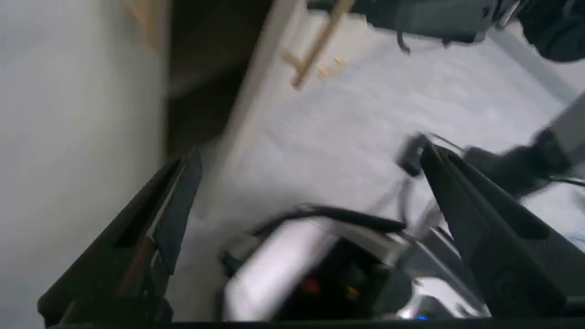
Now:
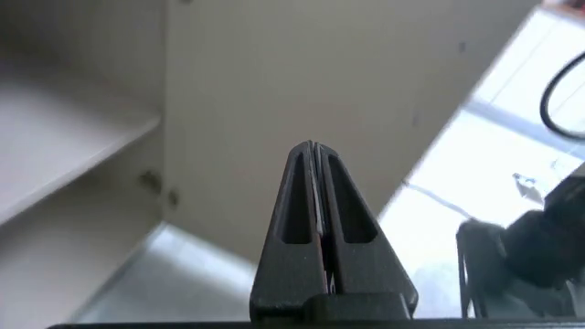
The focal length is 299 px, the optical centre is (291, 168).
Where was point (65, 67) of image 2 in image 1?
out of view
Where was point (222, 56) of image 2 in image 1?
out of view
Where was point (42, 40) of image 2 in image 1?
out of view
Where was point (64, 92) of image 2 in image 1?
out of view
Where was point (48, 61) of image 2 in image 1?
out of view
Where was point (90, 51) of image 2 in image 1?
out of view
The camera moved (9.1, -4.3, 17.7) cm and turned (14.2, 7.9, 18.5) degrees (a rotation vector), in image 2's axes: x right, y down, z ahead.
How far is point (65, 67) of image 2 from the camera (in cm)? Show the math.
In image 1: out of view, so can't triangulate
Depth ≈ 50.5 cm
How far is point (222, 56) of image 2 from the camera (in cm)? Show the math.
In image 1: out of view, so can't triangulate
Depth ≈ 41.2 cm
